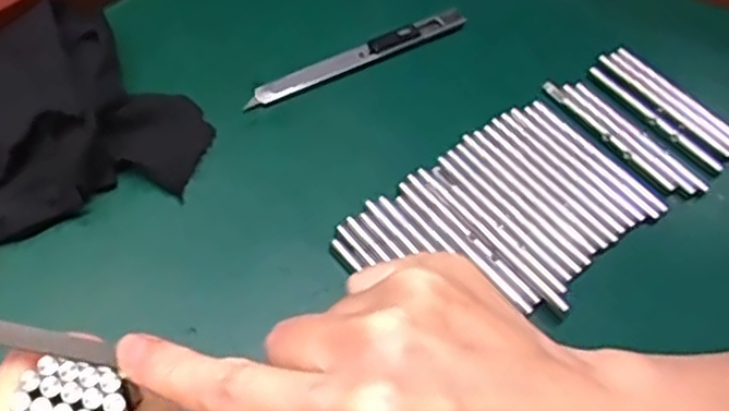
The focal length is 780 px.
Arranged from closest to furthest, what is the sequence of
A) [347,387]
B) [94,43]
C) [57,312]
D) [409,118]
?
[347,387], [57,312], [94,43], [409,118]

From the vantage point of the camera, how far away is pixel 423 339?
0.20 meters

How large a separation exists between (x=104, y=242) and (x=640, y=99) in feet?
0.91

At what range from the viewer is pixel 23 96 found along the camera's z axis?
0.32 m

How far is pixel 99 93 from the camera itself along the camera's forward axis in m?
0.34

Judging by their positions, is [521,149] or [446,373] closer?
[446,373]

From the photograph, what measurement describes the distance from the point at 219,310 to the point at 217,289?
0.033 ft

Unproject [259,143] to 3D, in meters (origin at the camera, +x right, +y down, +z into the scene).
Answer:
(-0.051, -0.030, 0.373)

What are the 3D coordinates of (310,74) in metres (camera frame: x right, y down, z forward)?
(-0.029, -0.068, 0.401)

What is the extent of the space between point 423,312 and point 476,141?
7.72 inches

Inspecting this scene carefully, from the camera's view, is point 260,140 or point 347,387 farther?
point 260,140

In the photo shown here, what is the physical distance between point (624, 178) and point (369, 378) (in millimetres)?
239

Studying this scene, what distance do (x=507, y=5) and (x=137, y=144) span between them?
22.9cm

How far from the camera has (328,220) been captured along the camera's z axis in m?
0.35

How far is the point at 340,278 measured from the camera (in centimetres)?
34.0

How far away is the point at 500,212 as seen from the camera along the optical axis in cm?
36.9

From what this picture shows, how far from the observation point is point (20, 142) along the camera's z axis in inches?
12.03

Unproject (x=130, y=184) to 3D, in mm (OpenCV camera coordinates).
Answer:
(-109, -9, 350)

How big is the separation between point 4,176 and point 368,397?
202mm

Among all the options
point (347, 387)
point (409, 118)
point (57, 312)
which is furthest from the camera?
point (409, 118)

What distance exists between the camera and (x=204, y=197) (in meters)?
0.35

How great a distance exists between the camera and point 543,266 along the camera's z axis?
1.168ft

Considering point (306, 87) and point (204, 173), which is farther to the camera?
point (306, 87)
